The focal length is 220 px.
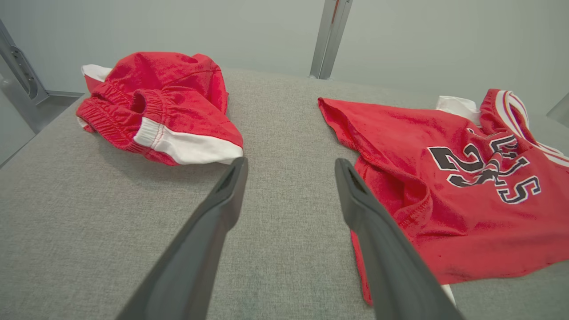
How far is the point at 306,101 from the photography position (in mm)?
359

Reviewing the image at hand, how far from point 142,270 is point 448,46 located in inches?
36.56

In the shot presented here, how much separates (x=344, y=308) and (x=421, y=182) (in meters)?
0.13

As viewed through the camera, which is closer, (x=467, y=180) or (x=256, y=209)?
(x=256, y=209)

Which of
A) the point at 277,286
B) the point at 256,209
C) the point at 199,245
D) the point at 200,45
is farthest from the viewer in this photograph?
the point at 200,45

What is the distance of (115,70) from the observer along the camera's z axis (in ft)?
0.76

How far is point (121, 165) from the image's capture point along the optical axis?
22.9cm

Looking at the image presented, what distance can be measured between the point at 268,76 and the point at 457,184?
1.144 ft

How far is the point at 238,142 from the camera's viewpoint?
0.715 ft

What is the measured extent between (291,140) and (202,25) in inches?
22.53

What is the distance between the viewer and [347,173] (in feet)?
0.31

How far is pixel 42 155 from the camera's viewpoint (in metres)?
0.23

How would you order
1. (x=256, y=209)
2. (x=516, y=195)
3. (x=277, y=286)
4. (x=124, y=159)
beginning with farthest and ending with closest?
(x=516, y=195), (x=124, y=159), (x=256, y=209), (x=277, y=286)

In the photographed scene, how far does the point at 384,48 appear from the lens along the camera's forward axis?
68.6 centimetres

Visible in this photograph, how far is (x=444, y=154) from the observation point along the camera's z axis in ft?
0.96

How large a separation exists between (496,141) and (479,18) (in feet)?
1.95

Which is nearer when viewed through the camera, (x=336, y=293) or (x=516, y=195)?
(x=336, y=293)

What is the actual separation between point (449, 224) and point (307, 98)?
0.26 meters

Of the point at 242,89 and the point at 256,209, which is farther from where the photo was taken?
the point at 242,89

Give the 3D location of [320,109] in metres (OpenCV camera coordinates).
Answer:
(0.058, -0.069, 0.344)

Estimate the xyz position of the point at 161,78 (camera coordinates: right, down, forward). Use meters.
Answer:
(-0.132, -0.081, 0.232)

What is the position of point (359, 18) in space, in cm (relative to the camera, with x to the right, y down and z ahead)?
(22.4, -39.9, 63.0)

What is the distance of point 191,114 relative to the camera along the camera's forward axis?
7.83 inches
